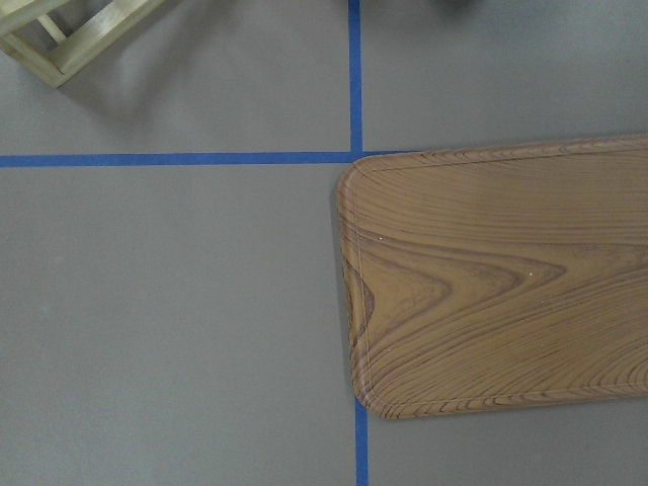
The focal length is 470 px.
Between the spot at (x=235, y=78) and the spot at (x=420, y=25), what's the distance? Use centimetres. Roughly 16.8 centimeters in a straight line.
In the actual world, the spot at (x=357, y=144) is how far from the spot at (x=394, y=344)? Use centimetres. Approximately 17.2 centimeters.
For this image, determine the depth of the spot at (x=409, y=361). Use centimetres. Roughly 38.8 centimeters.
